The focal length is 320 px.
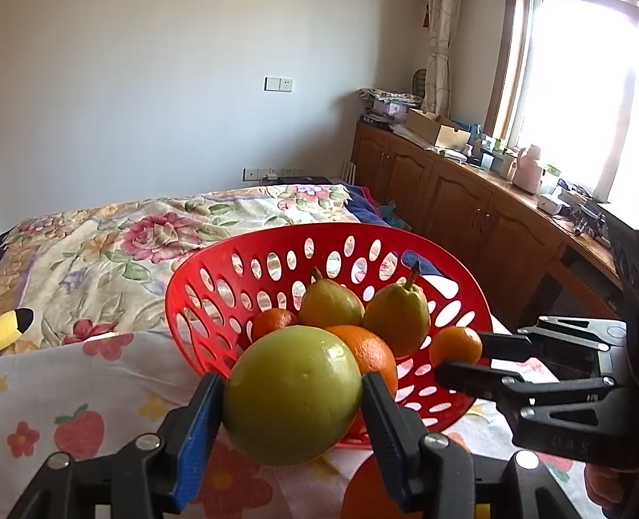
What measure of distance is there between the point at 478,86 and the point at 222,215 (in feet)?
5.53

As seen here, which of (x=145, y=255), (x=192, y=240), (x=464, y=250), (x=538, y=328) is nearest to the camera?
(x=538, y=328)

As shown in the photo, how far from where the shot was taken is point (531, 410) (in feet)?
0.37

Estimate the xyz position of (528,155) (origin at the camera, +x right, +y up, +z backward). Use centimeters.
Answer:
(102.9, 54.1, -127.5)

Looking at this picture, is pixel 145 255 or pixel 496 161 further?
pixel 496 161

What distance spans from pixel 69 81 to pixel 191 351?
191.7cm

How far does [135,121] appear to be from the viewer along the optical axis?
1.49 m

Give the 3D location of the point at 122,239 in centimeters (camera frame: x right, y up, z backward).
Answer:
(-62.0, 7.9, -87.7)

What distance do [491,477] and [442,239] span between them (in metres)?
1.67

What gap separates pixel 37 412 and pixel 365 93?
2.22 m

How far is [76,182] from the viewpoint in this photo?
4.855ft

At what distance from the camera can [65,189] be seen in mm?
1457

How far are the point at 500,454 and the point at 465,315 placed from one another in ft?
0.45

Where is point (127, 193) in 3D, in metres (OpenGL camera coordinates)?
(-1.163, 0.439, -1.694)

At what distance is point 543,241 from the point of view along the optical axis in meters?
1.06

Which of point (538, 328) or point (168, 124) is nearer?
point (538, 328)

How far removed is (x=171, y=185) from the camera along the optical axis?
1808 millimetres

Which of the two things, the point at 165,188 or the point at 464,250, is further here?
the point at 165,188

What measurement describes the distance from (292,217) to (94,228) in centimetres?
71.8

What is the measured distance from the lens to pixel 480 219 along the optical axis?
136.1 centimetres

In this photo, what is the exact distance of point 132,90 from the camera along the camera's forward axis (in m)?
1.38

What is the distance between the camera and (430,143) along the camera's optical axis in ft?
5.22

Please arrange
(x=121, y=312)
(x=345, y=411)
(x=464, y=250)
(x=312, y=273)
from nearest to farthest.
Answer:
(x=345, y=411) → (x=312, y=273) → (x=121, y=312) → (x=464, y=250)
